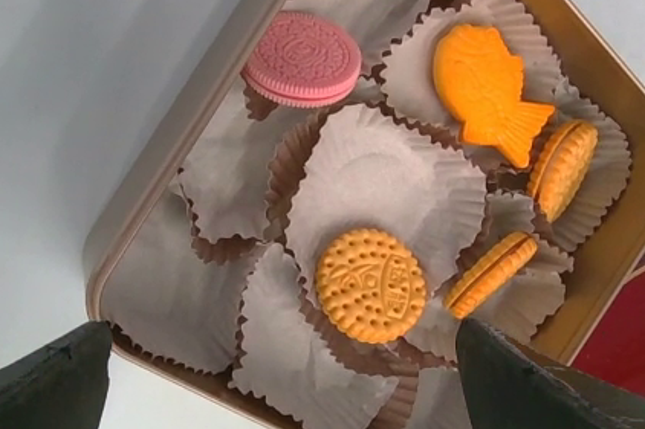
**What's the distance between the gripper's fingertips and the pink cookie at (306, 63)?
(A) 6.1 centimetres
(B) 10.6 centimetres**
(B)

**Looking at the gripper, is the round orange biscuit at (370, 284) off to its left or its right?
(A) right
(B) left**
(A)

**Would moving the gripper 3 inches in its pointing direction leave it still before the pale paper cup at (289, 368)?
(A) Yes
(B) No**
(B)

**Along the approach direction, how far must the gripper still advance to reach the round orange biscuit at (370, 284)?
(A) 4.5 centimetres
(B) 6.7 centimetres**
(B)

